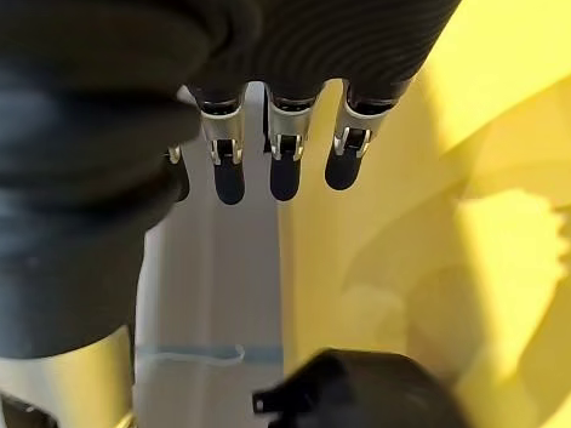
Behind the surface at column 483, row 291, at a greater camera distance, sits the surface at column 468, row 76, by 5.2 centimetres.
The distance between the lens and the surface at column 501, row 286 is 14.6 centimetres.
The depth of the surface at column 364, row 119 is 13.2 centimetres.
Depth-wise, the surface at column 538, row 187 exceeds the surface at column 566, row 268 by 2.2 centimetres.
In camera coordinates, the surface at column 389, row 343 has a depth of 19.0 centimetres.
In the real scene, the surface at column 483, row 291 and the surface at column 364, row 119 are separated by 8.1 centimetres, point to point.
The estimated distance from the surface at column 566, row 268 to the surface at column 389, row 343 is 8.3 centimetres.
